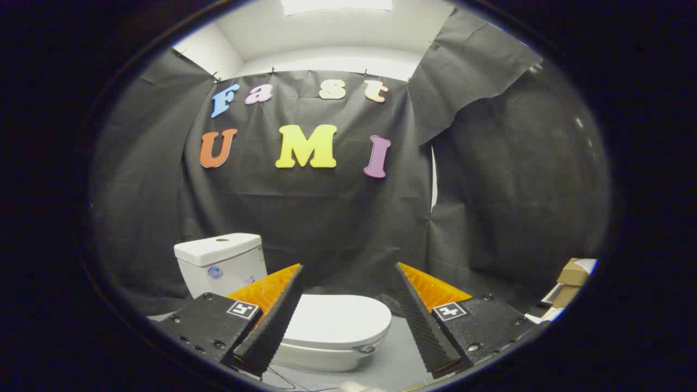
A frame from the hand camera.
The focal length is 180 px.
[request] Figure out whether the point at <466, 138> or the point at <308, 232> is nearer the camera.
[reply] the point at <466, 138>
[request] Next: the point at <293, 163> or the tank @ <220, 264>, which is closer to the camera?
[reply] the tank @ <220, 264>
[request] Depth to the point at <451, 267>, please.
[reply] ~73.2 cm
[request] dist the point at <466, 138> to the point at <408, 221>?
[reply] ~70.8 cm
[request] Where along the depth axis is the point at <367, 279>, counting from the camera?
[reply] ~113.0 cm
[request] how far away is the point at <408, 221> from the camera in this shot
[reply] ~111.9 cm
[request] From the point at <451, 267>, how far is the point at <293, 163>?
[reply] ~116.9 cm
